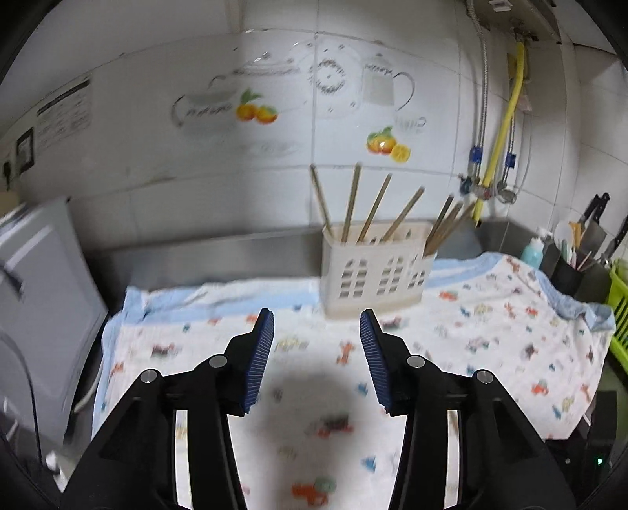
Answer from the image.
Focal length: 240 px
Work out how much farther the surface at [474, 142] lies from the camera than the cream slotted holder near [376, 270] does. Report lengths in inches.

3.8

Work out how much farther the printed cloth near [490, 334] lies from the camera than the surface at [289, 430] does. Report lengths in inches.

4.8

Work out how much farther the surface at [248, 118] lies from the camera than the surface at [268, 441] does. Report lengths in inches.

4.7

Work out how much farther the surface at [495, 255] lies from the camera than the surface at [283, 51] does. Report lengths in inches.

10.5

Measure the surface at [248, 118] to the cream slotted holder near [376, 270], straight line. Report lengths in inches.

12.2

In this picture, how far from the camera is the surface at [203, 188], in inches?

14.3

